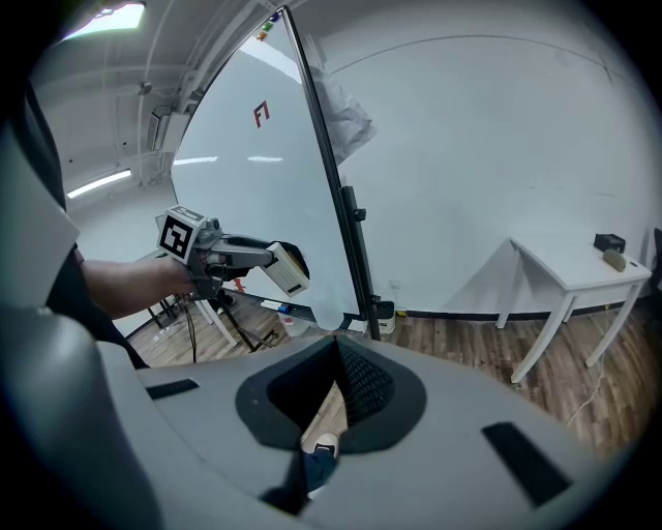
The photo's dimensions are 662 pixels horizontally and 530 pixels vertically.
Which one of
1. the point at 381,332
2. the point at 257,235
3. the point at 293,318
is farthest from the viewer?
the point at 293,318

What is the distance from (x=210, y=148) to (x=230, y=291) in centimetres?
75.7

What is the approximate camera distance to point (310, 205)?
13.01 inches

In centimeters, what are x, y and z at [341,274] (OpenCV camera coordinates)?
(2.0, 3.2, 37.4)

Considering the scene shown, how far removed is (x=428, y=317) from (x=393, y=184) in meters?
1.173

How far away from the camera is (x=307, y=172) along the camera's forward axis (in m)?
0.299

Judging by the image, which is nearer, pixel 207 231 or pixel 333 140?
pixel 207 231

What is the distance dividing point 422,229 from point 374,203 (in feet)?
1.274

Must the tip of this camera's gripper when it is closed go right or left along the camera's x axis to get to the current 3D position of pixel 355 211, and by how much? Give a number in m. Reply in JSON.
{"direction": "right", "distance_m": 0.048}

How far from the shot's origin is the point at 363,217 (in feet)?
0.953

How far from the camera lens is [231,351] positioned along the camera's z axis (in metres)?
1.438

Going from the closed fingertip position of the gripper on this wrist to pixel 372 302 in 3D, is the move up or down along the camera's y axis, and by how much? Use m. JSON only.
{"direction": "down", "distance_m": 0.048}

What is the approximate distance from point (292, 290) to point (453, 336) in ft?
4.595

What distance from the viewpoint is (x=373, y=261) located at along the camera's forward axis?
1.286m

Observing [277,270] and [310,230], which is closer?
[277,270]

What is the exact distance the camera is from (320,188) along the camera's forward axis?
30.4 cm

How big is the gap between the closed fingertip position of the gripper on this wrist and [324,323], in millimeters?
319

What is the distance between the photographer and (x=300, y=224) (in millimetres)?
366

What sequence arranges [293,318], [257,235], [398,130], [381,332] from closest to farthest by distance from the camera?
[257,235]
[398,130]
[381,332]
[293,318]

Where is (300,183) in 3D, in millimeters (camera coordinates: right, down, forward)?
(-73, -171, 318)

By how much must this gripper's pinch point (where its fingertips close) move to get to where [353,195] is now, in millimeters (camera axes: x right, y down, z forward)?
(45, -181, 180)

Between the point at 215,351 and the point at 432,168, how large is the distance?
8.970ft

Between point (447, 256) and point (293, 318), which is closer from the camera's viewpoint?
point (447, 256)

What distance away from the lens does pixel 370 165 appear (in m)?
0.973

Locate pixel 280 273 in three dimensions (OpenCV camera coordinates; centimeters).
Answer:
(-10.0, 2.3, 28.5)

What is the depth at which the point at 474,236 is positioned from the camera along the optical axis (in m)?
0.847

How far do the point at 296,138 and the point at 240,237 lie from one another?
9.34 inches
